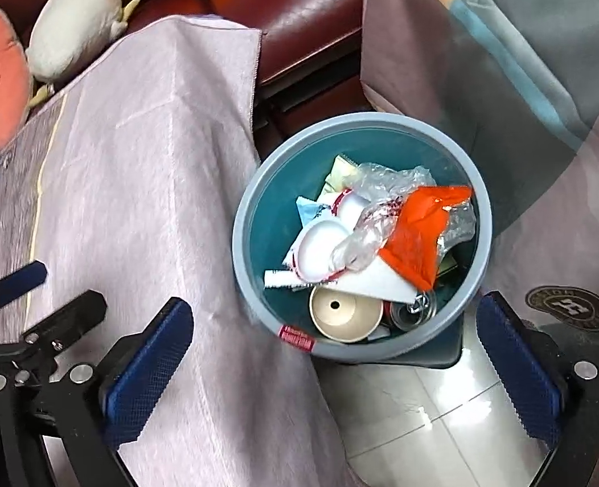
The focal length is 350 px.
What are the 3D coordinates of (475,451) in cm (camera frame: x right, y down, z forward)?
(31.9, 41.6, 52.5)

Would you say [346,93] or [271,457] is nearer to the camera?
[271,457]

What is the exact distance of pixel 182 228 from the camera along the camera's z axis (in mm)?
289

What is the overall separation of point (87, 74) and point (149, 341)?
0.619m

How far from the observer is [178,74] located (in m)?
0.389

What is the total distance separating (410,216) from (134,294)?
248mm

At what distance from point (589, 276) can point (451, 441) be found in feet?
1.719

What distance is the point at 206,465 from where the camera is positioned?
0.208m

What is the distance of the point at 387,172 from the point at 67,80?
0.720m

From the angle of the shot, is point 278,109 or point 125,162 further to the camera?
point 278,109

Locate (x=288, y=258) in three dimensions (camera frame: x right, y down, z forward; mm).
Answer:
(-11, 14, 338)

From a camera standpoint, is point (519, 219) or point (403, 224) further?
point (403, 224)

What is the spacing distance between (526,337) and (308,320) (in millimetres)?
279

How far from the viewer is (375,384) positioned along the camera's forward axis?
644 millimetres

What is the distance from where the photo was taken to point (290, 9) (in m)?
0.497

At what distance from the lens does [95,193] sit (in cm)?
34.6

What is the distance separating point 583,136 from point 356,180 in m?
0.244

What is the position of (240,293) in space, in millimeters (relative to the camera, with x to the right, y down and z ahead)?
(-53, 45, 313)

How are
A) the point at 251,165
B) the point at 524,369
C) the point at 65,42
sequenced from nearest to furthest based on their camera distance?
the point at 524,369
the point at 251,165
the point at 65,42

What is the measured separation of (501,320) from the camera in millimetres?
87

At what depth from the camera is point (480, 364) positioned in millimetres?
582

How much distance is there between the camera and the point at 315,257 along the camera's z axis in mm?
328

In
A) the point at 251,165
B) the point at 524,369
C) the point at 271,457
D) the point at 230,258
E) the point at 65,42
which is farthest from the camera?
the point at 65,42
